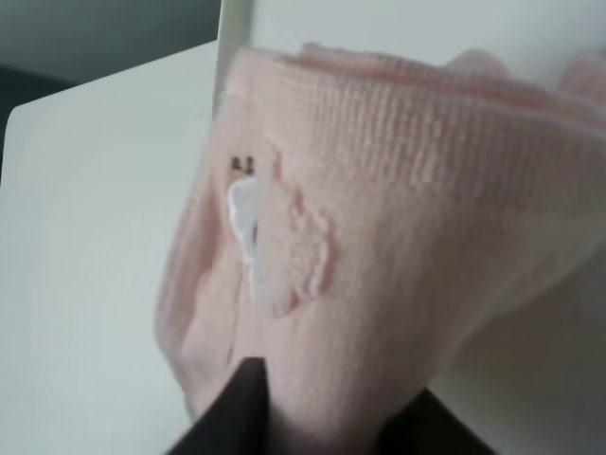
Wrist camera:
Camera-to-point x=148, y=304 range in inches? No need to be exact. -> 14
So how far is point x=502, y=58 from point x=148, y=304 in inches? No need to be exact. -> 10
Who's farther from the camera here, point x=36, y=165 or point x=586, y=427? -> point x=36, y=165
